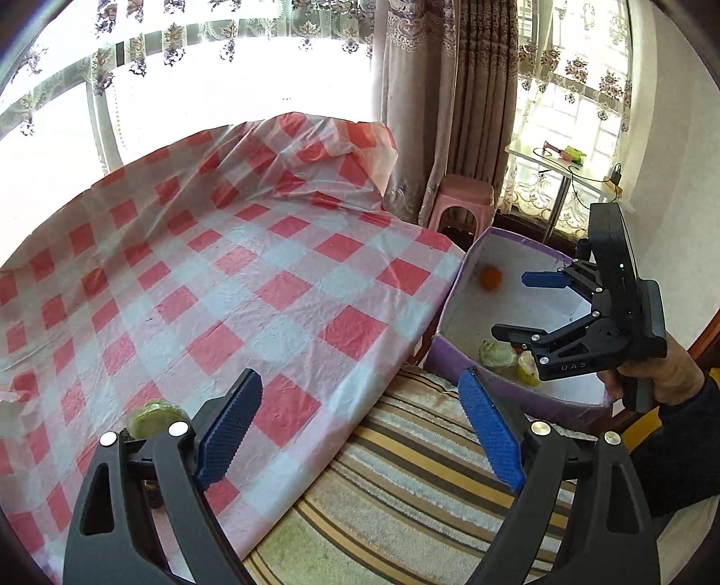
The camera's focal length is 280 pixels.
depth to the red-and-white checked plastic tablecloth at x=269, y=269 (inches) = 14.6
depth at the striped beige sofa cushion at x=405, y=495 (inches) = 6.4
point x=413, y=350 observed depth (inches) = 11.4
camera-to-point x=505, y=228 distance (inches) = 66.9
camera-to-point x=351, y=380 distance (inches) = 10.1
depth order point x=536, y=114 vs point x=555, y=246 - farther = point x=555, y=246
